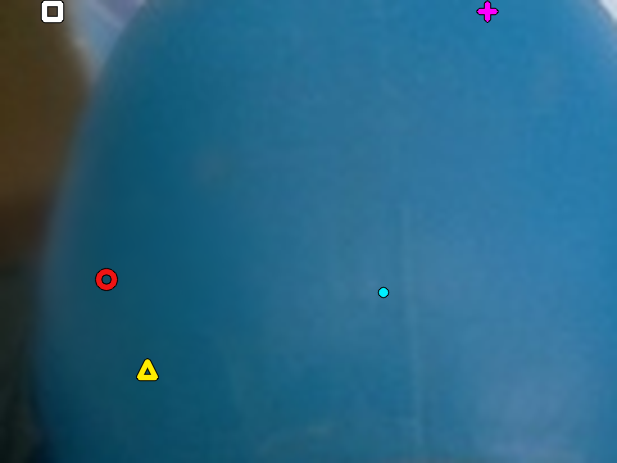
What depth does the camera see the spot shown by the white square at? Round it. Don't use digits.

Forty-two centimetres.

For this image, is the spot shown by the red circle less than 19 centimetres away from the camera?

Yes.

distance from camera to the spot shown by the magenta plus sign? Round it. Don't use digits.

Nine centimetres.

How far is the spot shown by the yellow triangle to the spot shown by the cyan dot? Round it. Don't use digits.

Two centimetres.

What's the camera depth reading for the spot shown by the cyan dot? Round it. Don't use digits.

Seven centimetres.

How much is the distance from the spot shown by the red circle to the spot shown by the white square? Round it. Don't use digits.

Thirty-seven centimetres.

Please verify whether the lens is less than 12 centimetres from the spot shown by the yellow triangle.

Yes.

